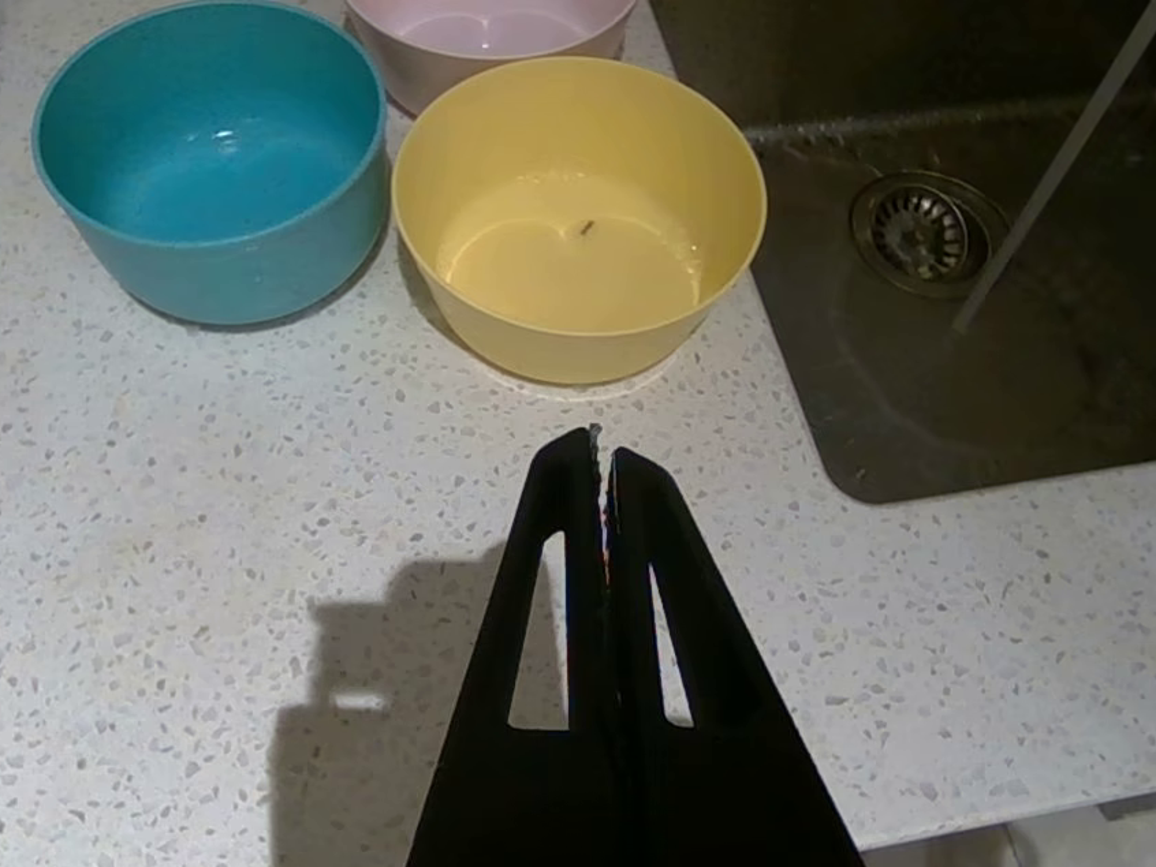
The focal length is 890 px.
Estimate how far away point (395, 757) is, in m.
0.259
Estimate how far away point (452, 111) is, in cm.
31.0
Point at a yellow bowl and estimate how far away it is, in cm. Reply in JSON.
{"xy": [580, 182], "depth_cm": 34.4}
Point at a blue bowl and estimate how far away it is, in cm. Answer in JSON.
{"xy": [209, 114], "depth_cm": 33.7}
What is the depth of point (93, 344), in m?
0.319
